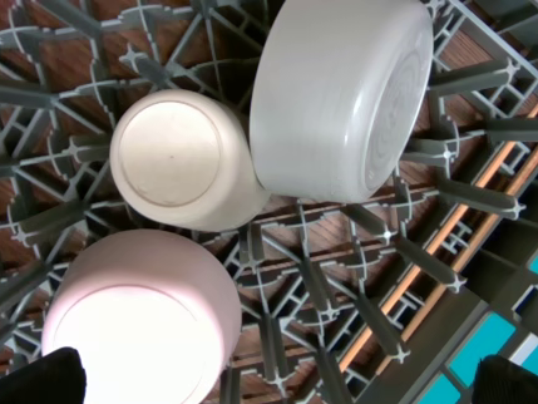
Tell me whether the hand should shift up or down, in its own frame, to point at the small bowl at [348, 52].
up
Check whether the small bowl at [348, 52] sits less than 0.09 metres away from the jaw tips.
no
